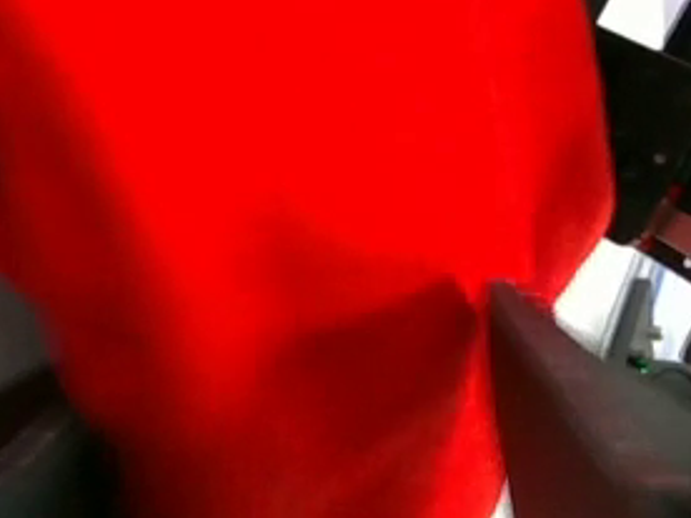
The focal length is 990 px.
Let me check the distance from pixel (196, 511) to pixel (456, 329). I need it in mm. Somewhere around 50 millimeters.
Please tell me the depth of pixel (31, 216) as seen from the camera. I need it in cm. Roughly 10.1 centimeters from the viewpoint.
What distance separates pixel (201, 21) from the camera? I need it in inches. The camera is 4.3 inches from pixel (201, 21).
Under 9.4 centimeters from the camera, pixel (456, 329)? No.
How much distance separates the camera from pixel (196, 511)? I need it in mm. Maybe 111 millimeters.
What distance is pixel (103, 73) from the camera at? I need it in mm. 98 millimeters, roughly.
